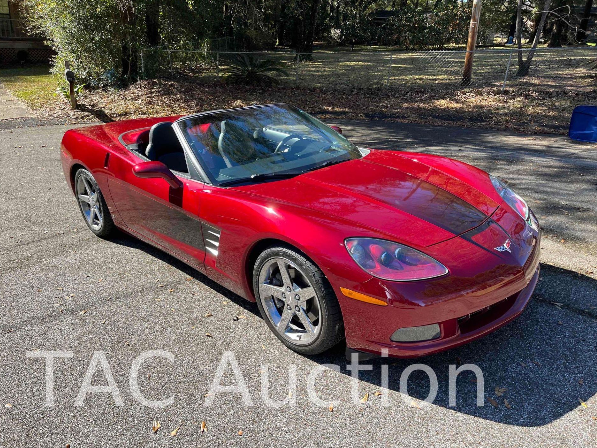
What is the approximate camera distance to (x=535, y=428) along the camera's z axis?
89.7 inches

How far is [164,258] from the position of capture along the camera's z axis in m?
4.32

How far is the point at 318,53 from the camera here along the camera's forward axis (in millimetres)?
32075

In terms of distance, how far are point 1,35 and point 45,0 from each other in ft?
42.1

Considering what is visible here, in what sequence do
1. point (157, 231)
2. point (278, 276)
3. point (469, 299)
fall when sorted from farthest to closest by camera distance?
point (157, 231), point (278, 276), point (469, 299)

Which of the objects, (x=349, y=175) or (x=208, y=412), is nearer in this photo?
(x=208, y=412)

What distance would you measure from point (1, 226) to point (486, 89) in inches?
538

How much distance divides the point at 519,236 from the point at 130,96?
47.0 feet

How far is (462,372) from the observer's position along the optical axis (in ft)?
8.83

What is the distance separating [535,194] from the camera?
5771 mm

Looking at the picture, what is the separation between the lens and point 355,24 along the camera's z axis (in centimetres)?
3823

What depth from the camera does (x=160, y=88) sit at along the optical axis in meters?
15.4

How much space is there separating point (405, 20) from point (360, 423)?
3765 centimetres

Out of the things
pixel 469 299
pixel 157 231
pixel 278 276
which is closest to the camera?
pixel 469 299

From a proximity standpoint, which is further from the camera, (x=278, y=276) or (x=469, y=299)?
(x=278, y=276)

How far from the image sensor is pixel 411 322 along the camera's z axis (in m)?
2.40

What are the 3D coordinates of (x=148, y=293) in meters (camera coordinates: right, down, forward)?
(-1.19, 0.55, 3.71)

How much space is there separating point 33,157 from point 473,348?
821 centimetres

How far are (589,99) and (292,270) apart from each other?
1295 cm

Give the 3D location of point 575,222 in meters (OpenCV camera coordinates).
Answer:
(2.87, -0.02, 4.84)

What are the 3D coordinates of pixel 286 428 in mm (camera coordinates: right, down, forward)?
(-59, 1026, 2358)

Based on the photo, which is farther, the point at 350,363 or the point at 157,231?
the point at 157,231

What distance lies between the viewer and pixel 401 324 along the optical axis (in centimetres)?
241
